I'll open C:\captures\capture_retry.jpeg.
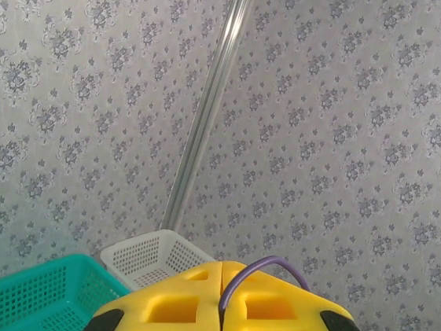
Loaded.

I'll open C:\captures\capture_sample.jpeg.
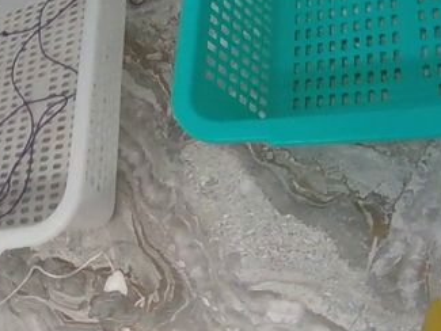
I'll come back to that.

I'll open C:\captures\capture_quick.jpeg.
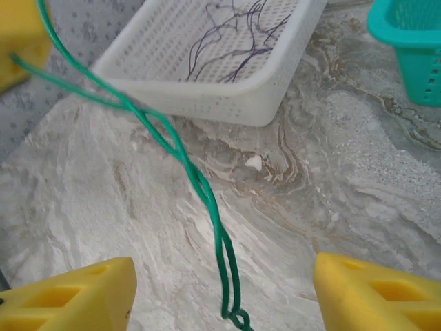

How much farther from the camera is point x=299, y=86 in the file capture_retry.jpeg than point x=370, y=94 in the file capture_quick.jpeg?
45 centimeters.

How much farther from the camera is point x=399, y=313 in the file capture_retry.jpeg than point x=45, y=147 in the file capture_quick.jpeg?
15 centimeters.

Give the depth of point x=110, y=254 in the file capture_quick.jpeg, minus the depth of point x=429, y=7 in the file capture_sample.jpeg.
-7 centimeters.

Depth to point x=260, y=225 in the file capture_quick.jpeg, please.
Approx. 27 centimeters.

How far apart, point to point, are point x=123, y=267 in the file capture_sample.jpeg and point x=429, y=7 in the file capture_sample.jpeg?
Approx. 30 centimeters.

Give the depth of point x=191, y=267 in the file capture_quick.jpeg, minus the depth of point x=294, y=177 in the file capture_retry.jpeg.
-50 centimeters.

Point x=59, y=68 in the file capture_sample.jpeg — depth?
Approx. 51 centimeters.

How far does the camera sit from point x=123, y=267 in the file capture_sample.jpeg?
Approx. 42 centimeters.

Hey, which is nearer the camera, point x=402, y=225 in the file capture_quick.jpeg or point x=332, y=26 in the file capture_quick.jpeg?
Point x=402, y=225 in the file capture_quick.jpeg.

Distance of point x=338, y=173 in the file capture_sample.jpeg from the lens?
Approx. 38 centimeters.

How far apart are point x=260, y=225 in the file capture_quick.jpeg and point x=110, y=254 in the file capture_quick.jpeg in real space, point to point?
Approx. 19 centimeters.

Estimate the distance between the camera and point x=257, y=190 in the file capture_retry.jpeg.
Approx. 82 centimeters.

